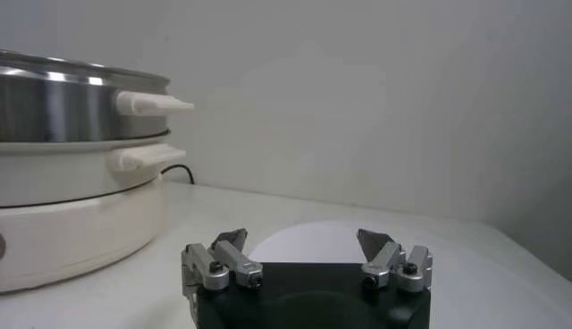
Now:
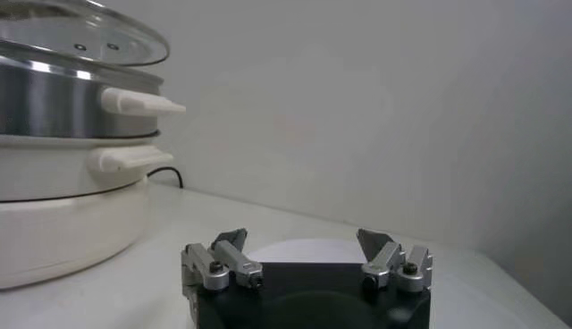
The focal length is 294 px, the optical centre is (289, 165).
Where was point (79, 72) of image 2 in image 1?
[91, 79]
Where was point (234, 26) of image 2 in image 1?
[230, 20]
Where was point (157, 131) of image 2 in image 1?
[168, 130]
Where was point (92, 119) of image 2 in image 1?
[108, 122]
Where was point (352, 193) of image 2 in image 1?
[359, 176]
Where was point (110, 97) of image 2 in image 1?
[124, 100]
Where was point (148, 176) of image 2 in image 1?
[162, 174]
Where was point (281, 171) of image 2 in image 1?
[288, 159]
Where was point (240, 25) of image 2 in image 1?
[236, 18]
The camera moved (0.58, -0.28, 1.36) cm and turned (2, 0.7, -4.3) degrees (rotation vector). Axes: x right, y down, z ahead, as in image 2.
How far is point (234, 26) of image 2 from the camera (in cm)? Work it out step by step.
In image 1: (230, 20)
Lens distortion: small
With the camera's turn undone = (230, 20) rotated by (-2, -0.7, 4.3) degrees = (238, 28)
Disparity in x = 238 - 234 = 4 px, too small to triangulate
Depth ≈ 60.1 cm
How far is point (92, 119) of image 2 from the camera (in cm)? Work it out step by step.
In image 1: (108, 122)
Lens distortion: small
With the camera's turn undone = (108, 122) rotated by (-2, -0.7, 4.3) degrees = (107, 119)
Disparity in x = 107 - 92 = 15 px
Pixels from centre = 107 - 289 = -182 px
Depth = (focal length * move right - pixels from centre * move ahead) / disparity = (294 * 0.58 - (-182) * 1.36) / 15 = (170.52 - (-247.52)) / 15 = 418.04 / 15 = 27.9 cm
